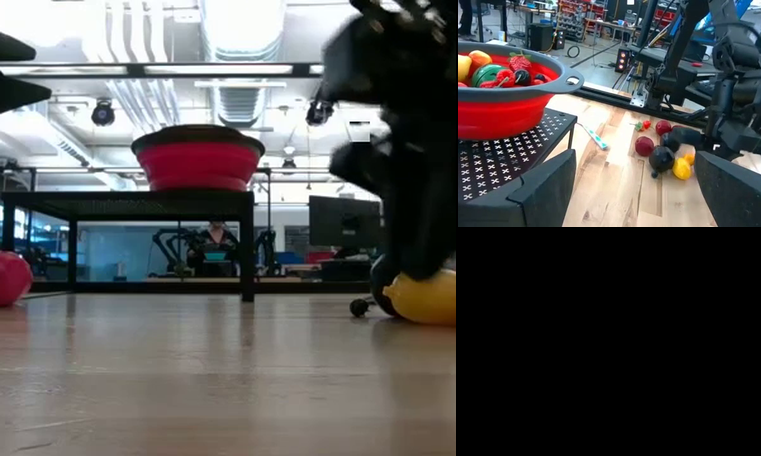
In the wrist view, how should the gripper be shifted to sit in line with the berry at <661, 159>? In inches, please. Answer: 3.5 in right / 7.4 in down
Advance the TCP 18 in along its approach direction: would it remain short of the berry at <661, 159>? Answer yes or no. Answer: no
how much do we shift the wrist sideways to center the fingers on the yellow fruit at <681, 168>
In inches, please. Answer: 5.2 in right
